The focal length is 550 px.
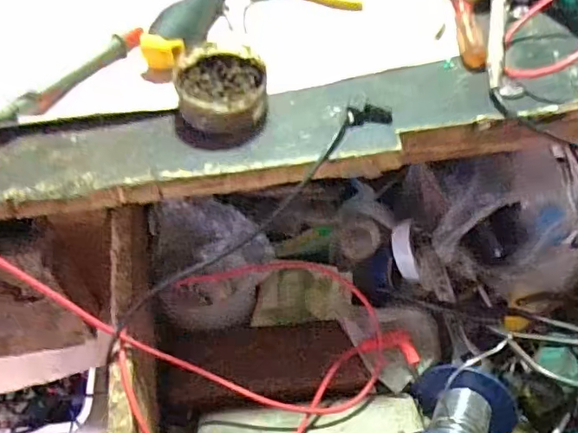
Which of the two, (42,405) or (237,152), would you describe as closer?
(237,152)

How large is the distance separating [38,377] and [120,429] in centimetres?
49.5

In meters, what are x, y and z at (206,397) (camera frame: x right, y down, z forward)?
(-0.059, 0.130, 0.396)

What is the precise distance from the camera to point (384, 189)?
1.495 feet

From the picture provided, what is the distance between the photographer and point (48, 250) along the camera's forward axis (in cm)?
39.1

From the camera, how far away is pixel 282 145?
1.044ft

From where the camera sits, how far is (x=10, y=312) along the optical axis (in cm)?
41.0

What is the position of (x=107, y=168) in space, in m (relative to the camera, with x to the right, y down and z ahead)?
(-0.102, -0.027, 0.309)

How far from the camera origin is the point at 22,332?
0.430 metres

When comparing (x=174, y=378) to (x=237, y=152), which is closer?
(x=237, y=152)

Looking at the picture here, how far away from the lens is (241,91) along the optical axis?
330 mm

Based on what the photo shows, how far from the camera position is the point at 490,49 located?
1.160 ft

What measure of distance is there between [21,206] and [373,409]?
0.853 feet

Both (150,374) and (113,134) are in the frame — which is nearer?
(113,134)

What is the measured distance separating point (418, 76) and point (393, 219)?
140mm

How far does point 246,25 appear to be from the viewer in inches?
15.32

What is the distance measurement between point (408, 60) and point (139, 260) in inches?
8.95

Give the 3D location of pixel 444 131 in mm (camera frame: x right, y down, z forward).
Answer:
(92, -51, 327)

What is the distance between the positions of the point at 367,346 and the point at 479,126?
170mm

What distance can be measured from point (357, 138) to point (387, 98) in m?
0.043

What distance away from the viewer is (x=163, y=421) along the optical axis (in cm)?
39.3

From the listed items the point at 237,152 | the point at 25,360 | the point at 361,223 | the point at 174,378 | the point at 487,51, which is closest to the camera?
the point at 237,152

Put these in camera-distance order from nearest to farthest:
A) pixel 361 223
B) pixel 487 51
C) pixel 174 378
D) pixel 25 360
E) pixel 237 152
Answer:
pixel 237 152, pixel 487 51, pixel 174 378, pixel 361 223, pixel 25 360
